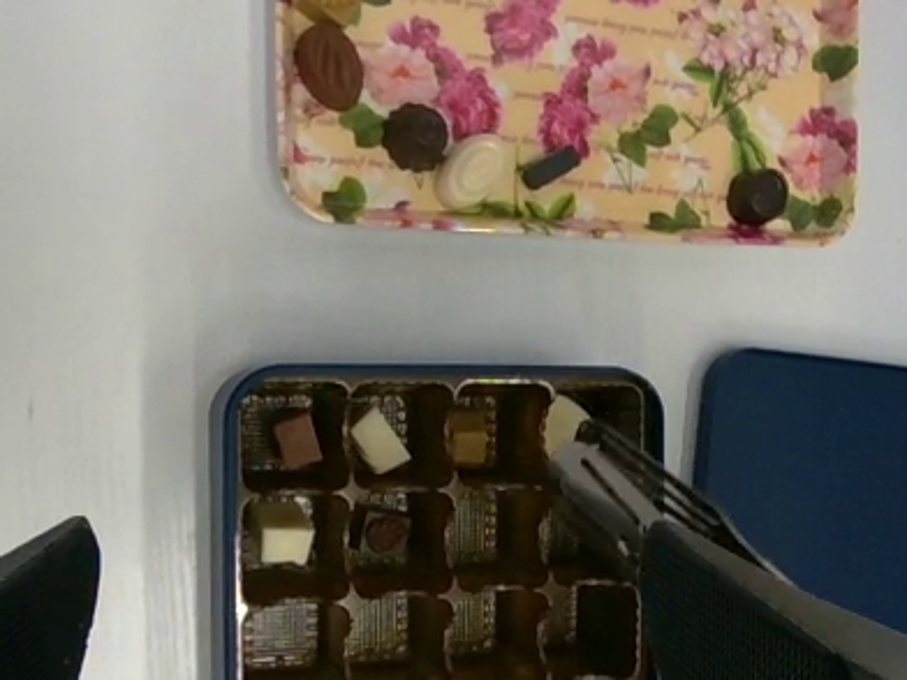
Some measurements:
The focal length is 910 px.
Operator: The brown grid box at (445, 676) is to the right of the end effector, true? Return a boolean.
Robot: true
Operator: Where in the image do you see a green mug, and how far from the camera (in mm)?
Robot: I can't find the green mug in this picture.
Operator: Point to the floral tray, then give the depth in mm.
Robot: (757, 17), 447 millimeters
